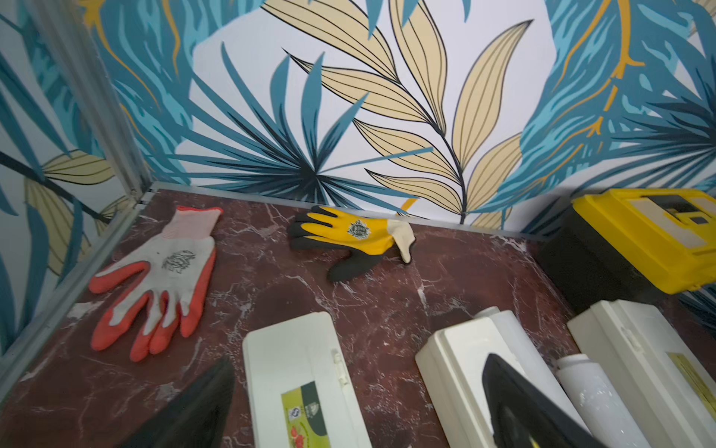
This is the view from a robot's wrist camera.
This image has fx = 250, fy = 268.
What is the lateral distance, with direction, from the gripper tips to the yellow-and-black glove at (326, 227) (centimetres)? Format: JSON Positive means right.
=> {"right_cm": -5.2}
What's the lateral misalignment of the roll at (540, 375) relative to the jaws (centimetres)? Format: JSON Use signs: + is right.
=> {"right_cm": 23.2}
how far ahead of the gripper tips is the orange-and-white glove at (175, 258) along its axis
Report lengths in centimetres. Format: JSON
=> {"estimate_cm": 23.0}
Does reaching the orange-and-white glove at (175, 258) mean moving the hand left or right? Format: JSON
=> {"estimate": "left"}
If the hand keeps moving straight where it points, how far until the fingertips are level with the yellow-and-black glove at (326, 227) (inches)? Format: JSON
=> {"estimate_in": 12.8}
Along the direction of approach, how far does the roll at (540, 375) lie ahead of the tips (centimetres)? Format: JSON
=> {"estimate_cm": 13.7}
